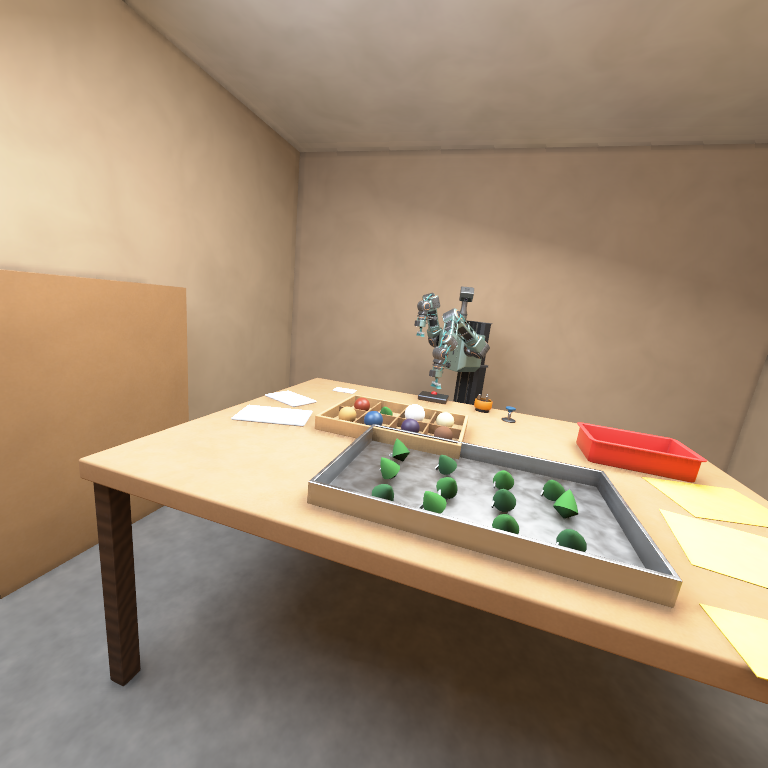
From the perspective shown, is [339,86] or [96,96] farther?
[339,86]

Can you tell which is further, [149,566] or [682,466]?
[149,566]

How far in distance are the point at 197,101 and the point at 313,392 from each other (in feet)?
6.371

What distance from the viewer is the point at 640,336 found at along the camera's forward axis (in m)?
2.646

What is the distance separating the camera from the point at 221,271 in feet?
8.253

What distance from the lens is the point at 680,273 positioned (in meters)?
2.505

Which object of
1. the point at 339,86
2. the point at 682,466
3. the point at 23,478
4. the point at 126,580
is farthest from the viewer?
the point at 339,86

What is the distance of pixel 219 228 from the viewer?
2434mm

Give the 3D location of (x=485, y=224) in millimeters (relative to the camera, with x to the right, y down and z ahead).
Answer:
(826, -1299, 2824)

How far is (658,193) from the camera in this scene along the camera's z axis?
2460 millimetres

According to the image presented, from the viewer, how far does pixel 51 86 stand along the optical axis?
4.797ft

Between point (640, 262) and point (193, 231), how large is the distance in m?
3.142

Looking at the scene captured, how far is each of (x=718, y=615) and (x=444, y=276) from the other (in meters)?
2.719

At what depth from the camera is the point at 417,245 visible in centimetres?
301.2

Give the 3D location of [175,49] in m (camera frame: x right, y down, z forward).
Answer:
(-1.163, -1.866, 1.935)

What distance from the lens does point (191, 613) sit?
1380mm

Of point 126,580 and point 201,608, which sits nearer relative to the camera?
point 126,580

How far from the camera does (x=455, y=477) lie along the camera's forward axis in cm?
104.6

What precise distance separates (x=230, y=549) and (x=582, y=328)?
2.853 m

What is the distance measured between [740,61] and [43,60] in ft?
10.096

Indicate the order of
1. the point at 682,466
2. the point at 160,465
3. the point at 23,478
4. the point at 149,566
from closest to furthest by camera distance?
the point at 160,465 → the point at 682,466 → the point at 23,478 → the point at 149,566

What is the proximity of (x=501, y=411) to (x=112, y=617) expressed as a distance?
1.766 meters

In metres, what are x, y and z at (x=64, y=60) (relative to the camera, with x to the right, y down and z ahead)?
(-1.371, -1.388, 1.489)
